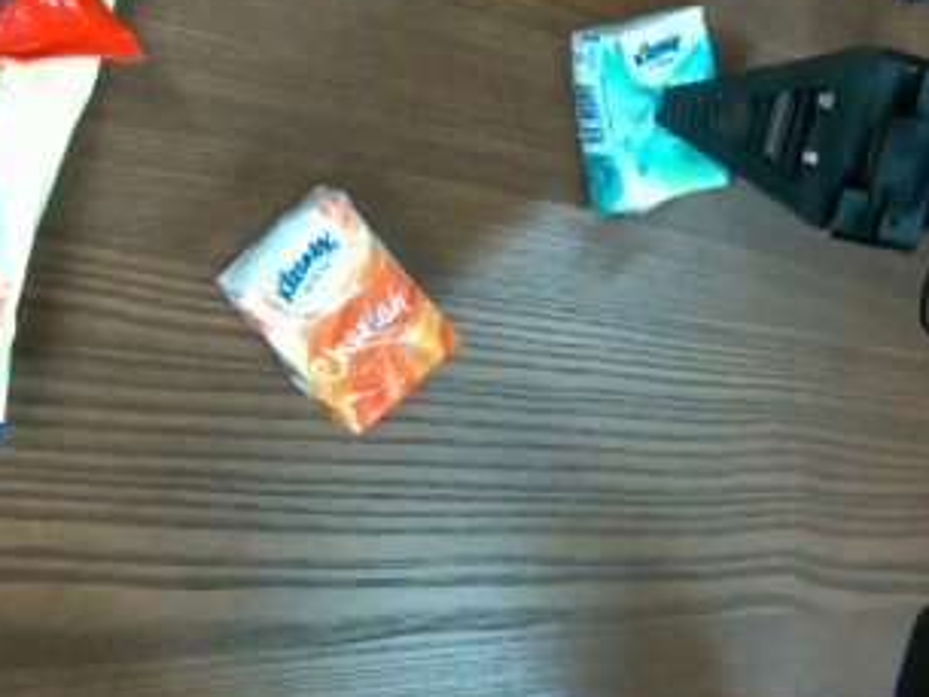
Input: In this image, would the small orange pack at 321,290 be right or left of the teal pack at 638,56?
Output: left
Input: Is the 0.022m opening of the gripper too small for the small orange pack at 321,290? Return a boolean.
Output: true
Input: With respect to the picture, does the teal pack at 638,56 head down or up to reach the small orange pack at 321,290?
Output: down
